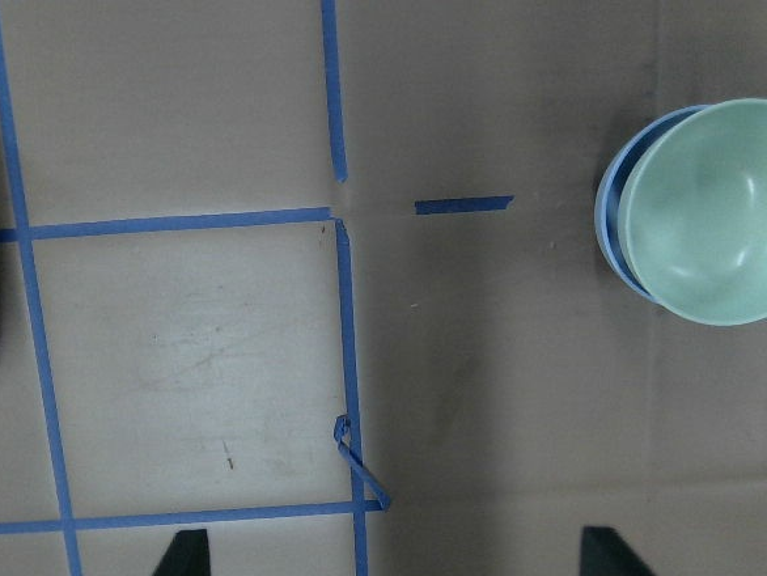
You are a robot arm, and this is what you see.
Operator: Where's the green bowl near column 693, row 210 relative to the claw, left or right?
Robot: right
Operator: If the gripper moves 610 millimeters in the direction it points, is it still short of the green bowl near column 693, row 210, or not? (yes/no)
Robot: No
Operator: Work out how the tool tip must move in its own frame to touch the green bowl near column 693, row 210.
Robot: Right by 238 millimeters, up by 105 millimeters, forward by 294 millimeters
